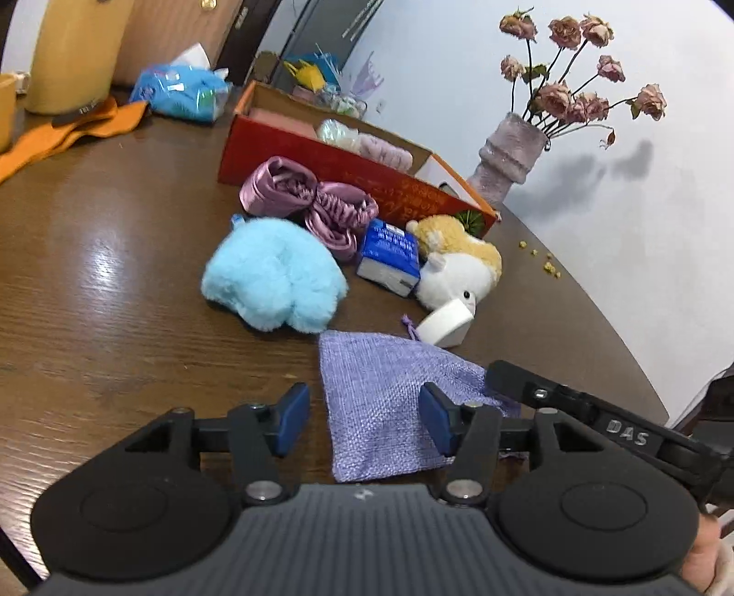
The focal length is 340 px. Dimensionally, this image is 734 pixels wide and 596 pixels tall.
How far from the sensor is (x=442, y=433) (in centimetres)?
10.8

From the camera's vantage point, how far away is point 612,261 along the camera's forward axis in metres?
0.667

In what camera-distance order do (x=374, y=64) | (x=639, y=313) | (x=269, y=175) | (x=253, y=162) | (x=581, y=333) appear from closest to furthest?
(x=269, y=175) → (x=253, y=162) → (x=581, y=333) → (x=639, y=313) → (x=374, y=64)

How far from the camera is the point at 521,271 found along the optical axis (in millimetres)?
538

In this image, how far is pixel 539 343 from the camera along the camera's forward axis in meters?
0.370

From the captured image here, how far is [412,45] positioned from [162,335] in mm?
2158

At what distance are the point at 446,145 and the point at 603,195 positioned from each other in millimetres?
758

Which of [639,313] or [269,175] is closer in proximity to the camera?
[269,175]

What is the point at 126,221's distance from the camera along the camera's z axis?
0.202 meters

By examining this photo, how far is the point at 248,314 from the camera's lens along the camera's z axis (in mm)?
181

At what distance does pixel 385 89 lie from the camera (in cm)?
179.4

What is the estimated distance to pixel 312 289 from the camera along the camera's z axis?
0.662 ft

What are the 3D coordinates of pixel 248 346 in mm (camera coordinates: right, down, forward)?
(-66, 23, 186)

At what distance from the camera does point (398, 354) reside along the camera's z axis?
187 millimetres

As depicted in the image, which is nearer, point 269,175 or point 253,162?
point 269,175

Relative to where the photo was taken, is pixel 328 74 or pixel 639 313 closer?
pixel 639 313

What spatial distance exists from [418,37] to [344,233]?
6.565ft

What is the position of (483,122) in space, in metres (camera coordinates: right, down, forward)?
(0.444, -0.694, 1.104)

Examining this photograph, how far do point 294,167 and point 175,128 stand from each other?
0.233 m

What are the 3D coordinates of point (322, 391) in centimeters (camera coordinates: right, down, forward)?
(-2.4, 4.7, 18.7)

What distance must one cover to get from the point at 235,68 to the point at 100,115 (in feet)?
14.807

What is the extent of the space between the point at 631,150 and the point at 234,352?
3.142 ft

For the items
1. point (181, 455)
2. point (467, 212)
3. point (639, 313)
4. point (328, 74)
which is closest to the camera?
point (181, 455)
